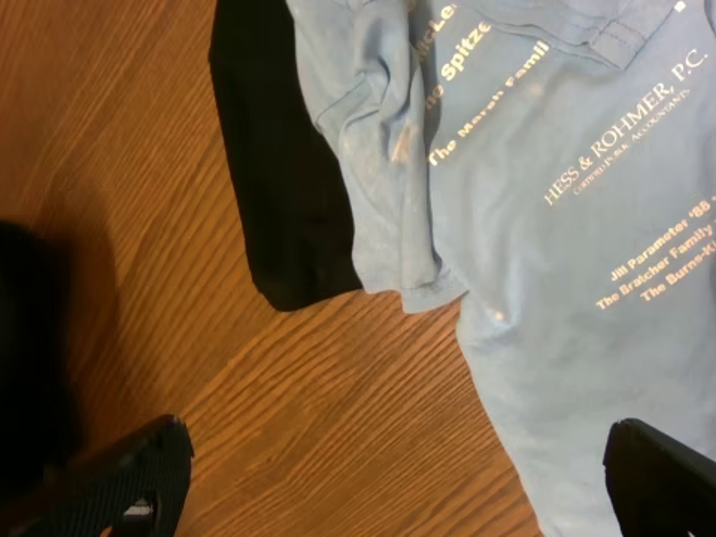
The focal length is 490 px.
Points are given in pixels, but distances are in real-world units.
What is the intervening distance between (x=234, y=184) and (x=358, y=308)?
0.114 metres

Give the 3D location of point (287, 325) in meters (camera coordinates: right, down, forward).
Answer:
(-0.048, 0.040, 0.340)

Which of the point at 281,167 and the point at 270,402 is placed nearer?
the point at 281,167

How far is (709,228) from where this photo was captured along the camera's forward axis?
210 mm

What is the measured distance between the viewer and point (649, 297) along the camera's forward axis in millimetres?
229

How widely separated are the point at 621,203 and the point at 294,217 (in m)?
0.187

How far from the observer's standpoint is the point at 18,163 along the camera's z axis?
441 millimetres

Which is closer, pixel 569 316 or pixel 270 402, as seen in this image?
pixel 569 316

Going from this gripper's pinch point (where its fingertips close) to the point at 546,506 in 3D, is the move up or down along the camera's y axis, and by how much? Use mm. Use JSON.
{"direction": "down", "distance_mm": 105}

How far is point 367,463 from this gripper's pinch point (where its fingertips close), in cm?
25.2

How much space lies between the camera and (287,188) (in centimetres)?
31.0

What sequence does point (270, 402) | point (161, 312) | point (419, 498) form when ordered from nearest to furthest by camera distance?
point (419, 498) → point (270, 402) → point (161, 312)

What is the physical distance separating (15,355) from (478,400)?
373 mm

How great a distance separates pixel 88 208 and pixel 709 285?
435mm

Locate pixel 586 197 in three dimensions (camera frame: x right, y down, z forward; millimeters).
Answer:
(112, -35, 228)

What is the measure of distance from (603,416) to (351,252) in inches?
6.72

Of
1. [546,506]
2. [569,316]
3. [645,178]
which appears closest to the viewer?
[645,178]

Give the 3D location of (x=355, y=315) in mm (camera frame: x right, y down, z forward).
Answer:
(-1, 30, 314)

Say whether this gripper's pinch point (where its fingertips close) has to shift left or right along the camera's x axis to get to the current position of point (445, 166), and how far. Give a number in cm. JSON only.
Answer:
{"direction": "right", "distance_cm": 3.7}

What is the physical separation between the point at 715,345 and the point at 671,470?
19.6 centimetres

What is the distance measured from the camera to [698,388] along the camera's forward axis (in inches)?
8.93

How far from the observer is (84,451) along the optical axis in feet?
1.534

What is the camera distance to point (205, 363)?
0.380 meters

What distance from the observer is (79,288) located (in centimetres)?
43.2

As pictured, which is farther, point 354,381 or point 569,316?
point 354,381

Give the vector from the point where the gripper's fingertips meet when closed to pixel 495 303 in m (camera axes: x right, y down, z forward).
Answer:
(0.068, -0.015, 0.165)

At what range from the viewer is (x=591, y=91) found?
0.704ft
